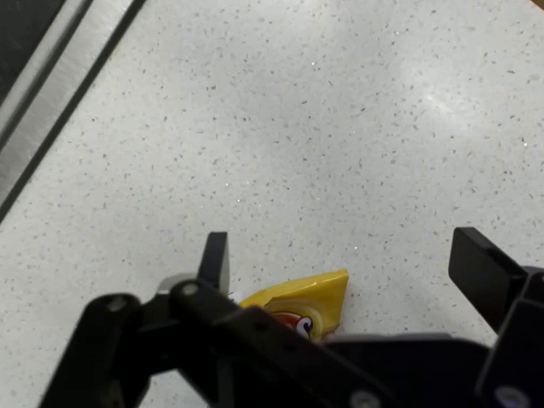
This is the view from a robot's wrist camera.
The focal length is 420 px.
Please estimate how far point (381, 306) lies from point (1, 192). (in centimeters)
29.9
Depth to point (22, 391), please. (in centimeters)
33.3
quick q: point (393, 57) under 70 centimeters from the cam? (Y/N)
Y.
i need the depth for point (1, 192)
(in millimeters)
314
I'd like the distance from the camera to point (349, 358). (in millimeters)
88
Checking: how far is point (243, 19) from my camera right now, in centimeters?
28.9
